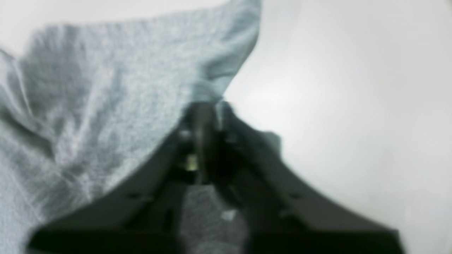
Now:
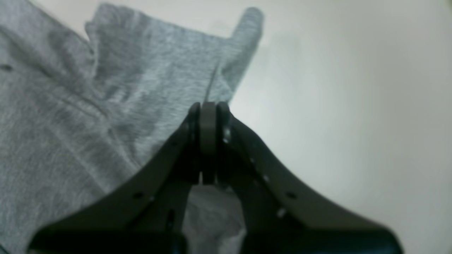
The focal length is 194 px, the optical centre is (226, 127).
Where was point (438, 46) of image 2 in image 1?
out of view
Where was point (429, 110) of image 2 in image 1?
out of view
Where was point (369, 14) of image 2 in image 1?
out of view
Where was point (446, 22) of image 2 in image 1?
out of view
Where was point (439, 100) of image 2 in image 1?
out of view
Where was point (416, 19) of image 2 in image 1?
out of view
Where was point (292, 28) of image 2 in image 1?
out of view
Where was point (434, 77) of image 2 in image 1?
out of view
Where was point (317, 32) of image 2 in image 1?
out of view
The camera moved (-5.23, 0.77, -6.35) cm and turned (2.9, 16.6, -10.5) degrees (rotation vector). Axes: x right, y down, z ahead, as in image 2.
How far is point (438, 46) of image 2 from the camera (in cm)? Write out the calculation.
Same point in image 1: out of view, so can't triangulate
Depth by eye ≈ 18.7 cm
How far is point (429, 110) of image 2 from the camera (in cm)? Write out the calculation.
Same point in image 1: out of view, so can't triangulate
Depth by eye ≈ 18.6 cm
